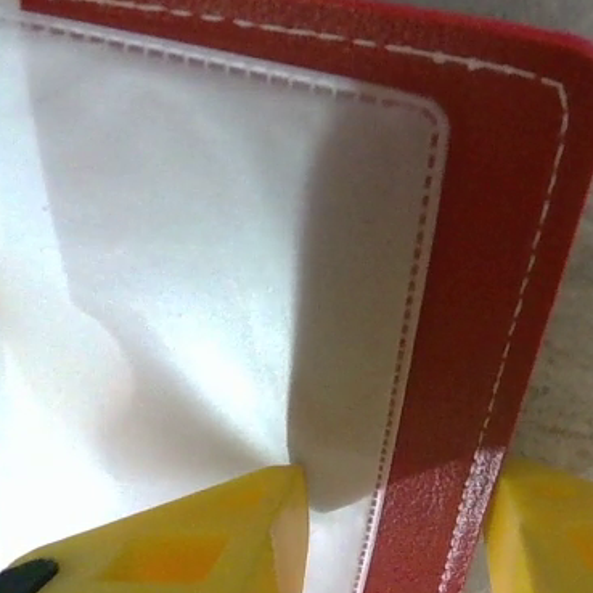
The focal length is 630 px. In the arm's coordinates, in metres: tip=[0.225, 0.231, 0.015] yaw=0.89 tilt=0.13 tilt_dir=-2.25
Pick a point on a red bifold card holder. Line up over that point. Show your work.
Red bifold card holder: at (211, 230)
Spot straight below the gripper: (396, 492)
Error right in the image ~ -0.019 m
Error up in the image ~ 0.045 m
Image right, in the arm's axes = (cos(yaw), sin(yaw)) = (cos(0.89), sin(0.89)) = (0.629, 0.777)
Image up, in the arm's axes = (-sin(yaw), cos(yaw)) = (-0.777, 0.629)
Move = error right * image right + error up * image up = -0.019 * (0.629, 0.777) + 0.045 * (-0.777, 0.629) = (-0.047, 0.014) m
Goal = tip + move = (0.225, 0.231) + (-0.047, 0.014) = (0.178, 0.245) m
Length of the move = sqrt((-0.047)**2 + 0.014**2) = 0.049 m
Lined up before the move (within 0.02 m)? 0.049 >= 0.02, so no
